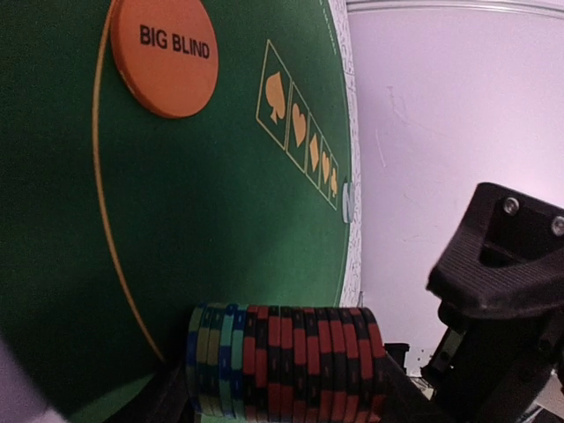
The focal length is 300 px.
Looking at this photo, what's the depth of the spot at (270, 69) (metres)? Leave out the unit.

0.160

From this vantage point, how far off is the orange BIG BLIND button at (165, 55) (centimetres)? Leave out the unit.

7.8

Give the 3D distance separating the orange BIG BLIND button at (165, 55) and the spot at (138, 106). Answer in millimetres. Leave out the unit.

18

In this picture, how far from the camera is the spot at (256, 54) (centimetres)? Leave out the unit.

14.4

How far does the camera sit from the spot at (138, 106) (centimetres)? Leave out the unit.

7.5

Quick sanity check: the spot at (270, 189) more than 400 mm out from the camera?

no

